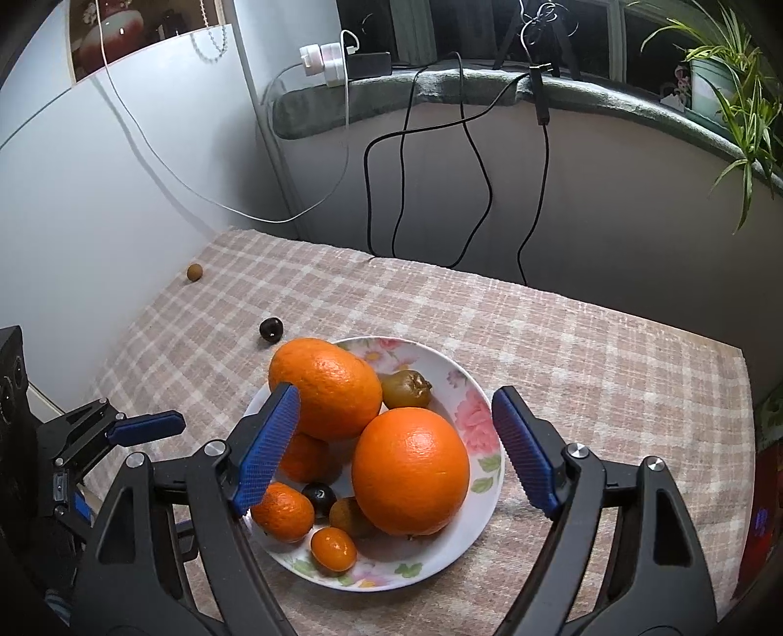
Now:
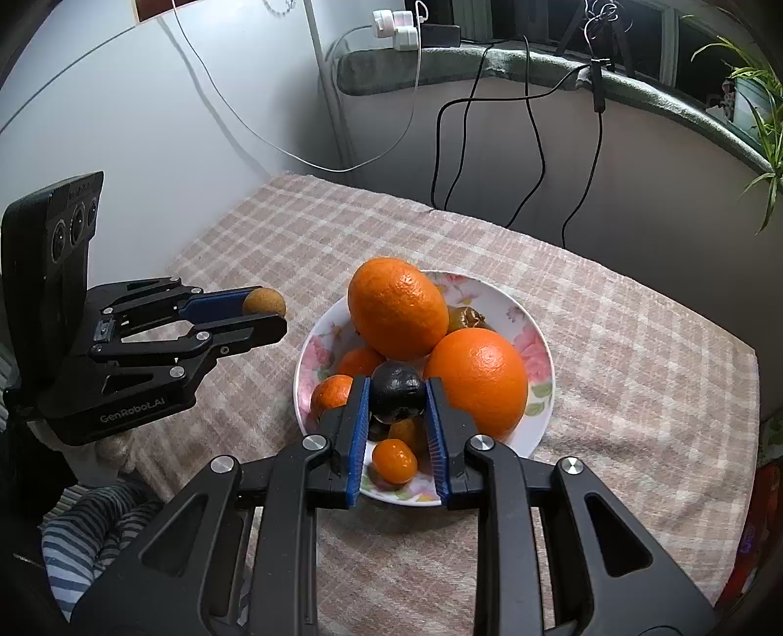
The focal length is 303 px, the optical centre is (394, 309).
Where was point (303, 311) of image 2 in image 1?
[244, 386]
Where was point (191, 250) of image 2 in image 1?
[143, 318]
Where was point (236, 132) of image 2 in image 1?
[176, 191]
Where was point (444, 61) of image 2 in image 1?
[374, 92]
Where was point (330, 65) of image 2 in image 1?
[266, 109]
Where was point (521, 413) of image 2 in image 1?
[462, 496]
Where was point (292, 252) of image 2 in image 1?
[232, 320]
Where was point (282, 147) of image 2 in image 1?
[221, 202]
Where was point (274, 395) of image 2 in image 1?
hidden
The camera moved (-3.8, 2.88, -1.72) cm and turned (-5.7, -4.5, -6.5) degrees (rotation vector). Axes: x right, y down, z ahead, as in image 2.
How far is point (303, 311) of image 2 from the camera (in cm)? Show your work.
Same point in image 1: (244, 386)
Lens distortion: too large to triangulate
Estimated depth ≈ 28.4 cm
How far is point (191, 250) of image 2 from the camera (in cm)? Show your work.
Same point in image 1: (143, 318)
Lens distortion: too large to triangulate
Estimated depth ≈ 39.3 cm
